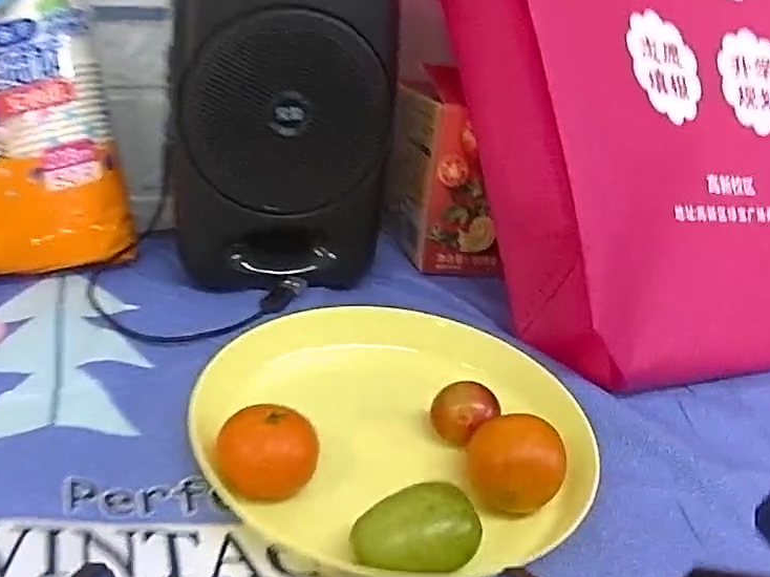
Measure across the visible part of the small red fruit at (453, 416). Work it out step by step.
Real size ≈ 3.1 cm
Edge pixels: (436, 433), (486, 388)
Size in the image = √((486 − 436)² + (433 − 388)²) = 67 px
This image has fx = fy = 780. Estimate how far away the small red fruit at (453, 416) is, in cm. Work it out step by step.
Distance = focal length × real size ÷ size in the image = 780 × 3.1 ÷ 67 = 36.1 cm
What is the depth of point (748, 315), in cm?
43.3
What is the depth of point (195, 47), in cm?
39.2
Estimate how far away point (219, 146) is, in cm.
41.8
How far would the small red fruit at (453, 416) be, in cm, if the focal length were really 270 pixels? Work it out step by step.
Distance = focal length × real size ÷ size in the image = 270 × 3.1 ÷ 67 = 12.5 cm
